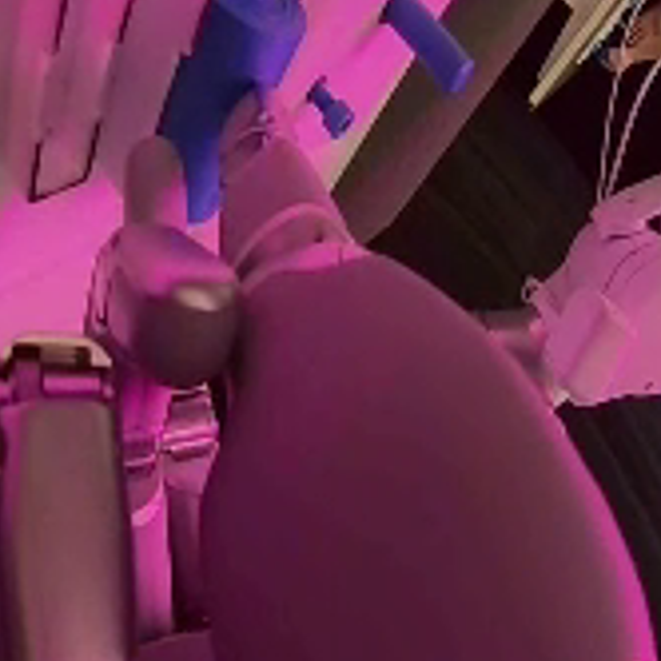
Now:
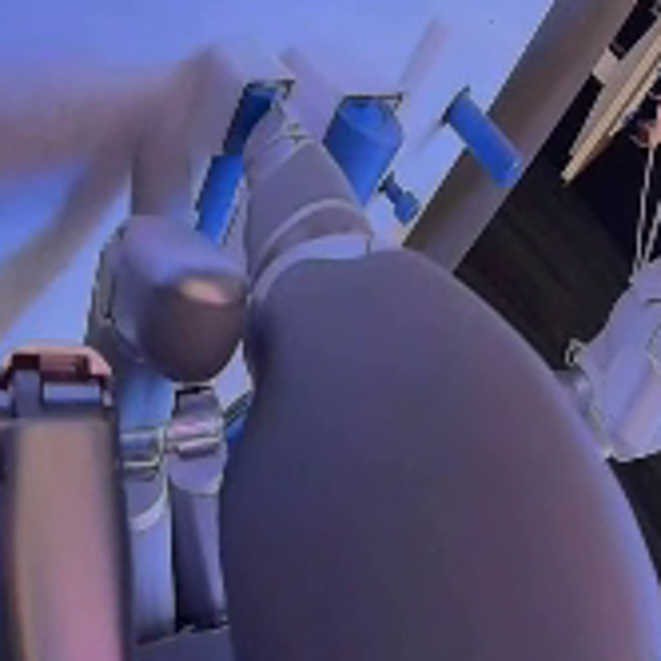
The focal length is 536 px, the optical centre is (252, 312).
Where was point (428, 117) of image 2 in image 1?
[362, 10]
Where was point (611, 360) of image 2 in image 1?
[567, 299]
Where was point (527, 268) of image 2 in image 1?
[489, 191]
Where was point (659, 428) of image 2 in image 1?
[616, 373]
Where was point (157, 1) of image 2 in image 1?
out of view
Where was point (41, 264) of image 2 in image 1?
out of view
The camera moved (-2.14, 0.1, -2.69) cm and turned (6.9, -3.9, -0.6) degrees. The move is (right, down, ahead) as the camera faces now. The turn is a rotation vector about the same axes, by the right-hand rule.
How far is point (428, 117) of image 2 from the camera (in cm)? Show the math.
In image 1: (362, 10)
Lens distortion: too large to triangulate
Depth ≈ 23.7 cm
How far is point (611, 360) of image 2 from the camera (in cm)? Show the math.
In image 1: (567, 299)
Lens distortion: too large to triangulate
Depth ≈ 32.5 cm
